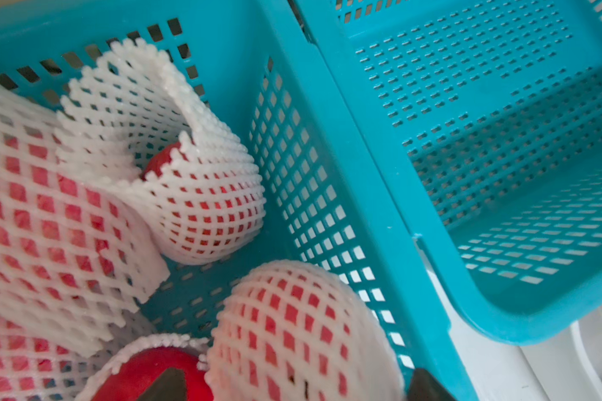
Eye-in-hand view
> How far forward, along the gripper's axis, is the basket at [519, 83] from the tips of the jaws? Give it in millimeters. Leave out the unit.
238
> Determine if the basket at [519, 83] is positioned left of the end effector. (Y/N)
N
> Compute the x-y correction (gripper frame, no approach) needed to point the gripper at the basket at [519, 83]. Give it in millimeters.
right by 216; up by 77
